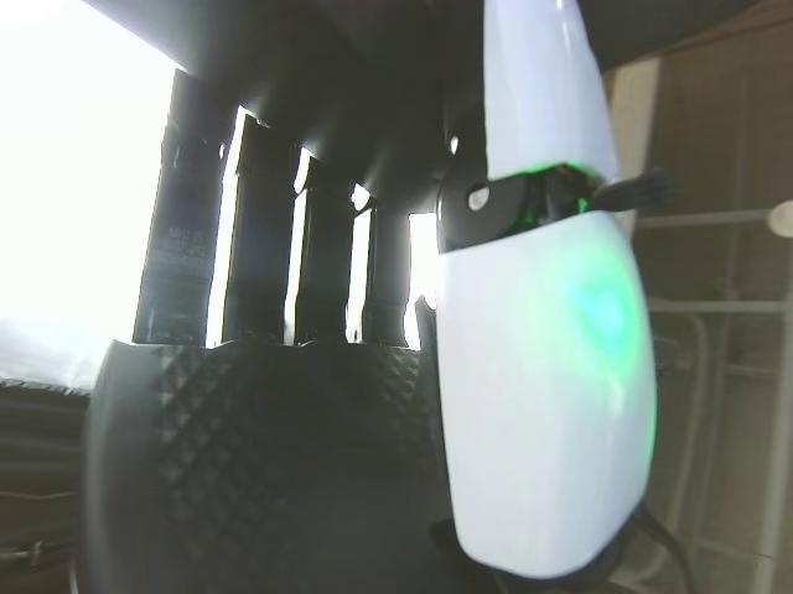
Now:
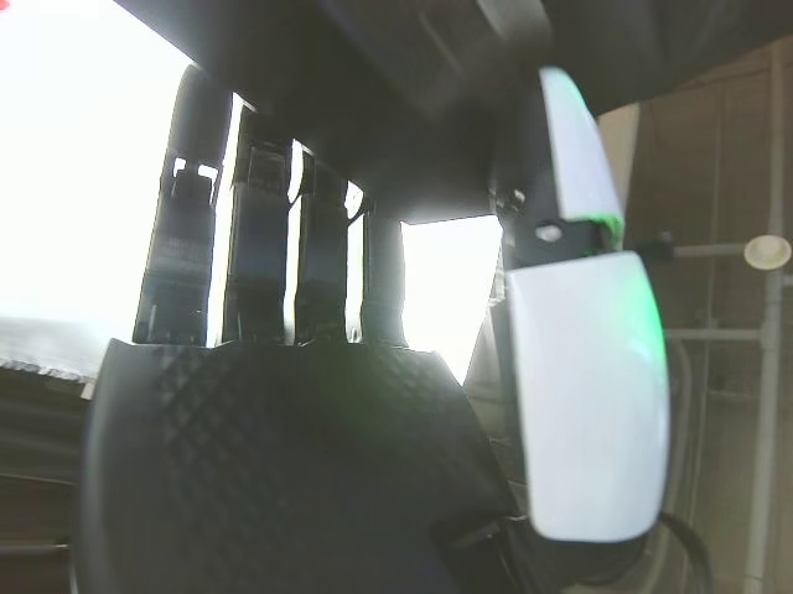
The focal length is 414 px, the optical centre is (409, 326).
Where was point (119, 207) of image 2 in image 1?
[37, 179]
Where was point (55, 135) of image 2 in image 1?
out of view
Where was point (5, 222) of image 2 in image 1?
out of view
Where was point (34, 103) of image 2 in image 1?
out of view
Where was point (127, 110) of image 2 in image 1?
[36, 61]
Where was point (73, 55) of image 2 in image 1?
out of view
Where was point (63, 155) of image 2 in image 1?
out of view
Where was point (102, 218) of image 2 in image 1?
[16, 193]
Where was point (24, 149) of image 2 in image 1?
out of view
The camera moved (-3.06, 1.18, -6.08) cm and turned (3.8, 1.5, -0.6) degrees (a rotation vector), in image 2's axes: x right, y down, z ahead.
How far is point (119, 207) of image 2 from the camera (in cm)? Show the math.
Match in image 1: (37, 179)
Lens distortion: too large to triangulate
Estimated depth ≈ 36.5 cm
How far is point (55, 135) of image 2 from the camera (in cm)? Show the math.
Match in image 1: out of view, so can't triangulate
Estimated depth ≈ 32.1 cm
